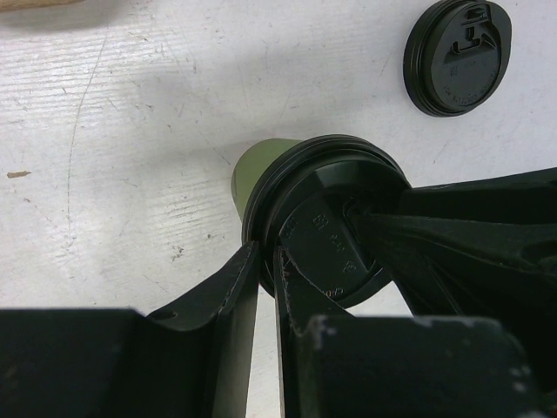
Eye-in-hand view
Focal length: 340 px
As seen in the photo, which lies farther from the camera: the surface at (405, 19) or the surface at (371, 226)?

surface at (405, 19)

For this image, determine the depth of the surface at (176, 295). Report lengths in mm.

271

What is the direct line distance between the surface at (176, 295) and the surface at (371, 226) in mm?

185

Tell me the distance from the viewpoint to the surface at (145, 136). Report lengths in mm.

226

What's the range from the camera to the surface at (424, 211) in mm?

147

From the camera, how far is the surface at (355, 48) in mm?

253

